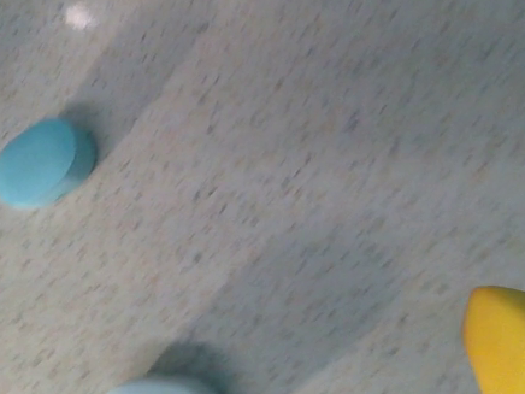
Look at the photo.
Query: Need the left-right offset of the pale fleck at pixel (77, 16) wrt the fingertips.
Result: It's 95 millimeters to the left.
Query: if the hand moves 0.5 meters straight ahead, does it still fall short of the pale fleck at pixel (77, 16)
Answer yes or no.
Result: No.
